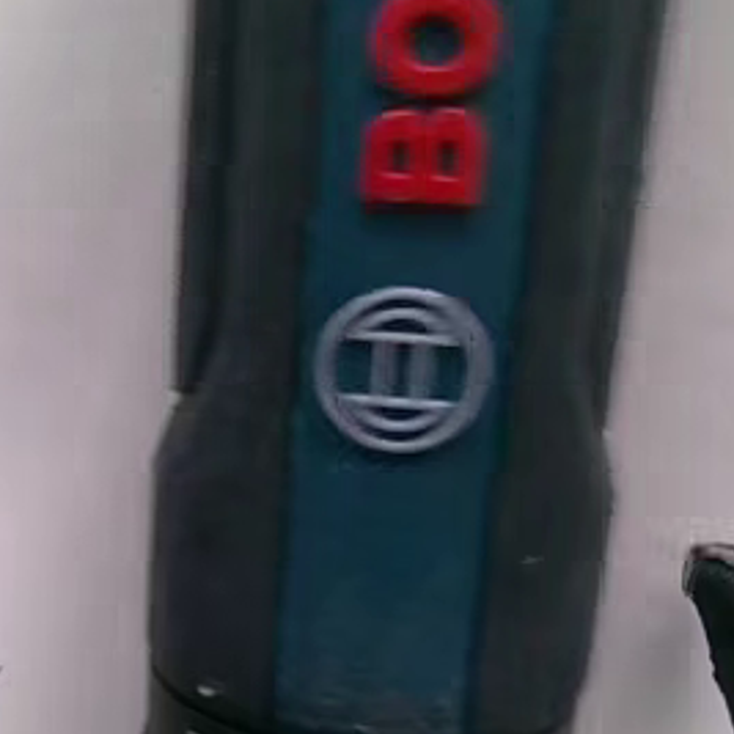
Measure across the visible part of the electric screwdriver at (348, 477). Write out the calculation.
Real span: about 3.6 cm
Opposite edges: (157, 462), (610, 498)
Span in pixels = sqrt((610 - 157)^2 + (498 - 462)^2) = 454 px
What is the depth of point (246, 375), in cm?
8.6
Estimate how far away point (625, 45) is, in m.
0.078
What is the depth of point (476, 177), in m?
0.078
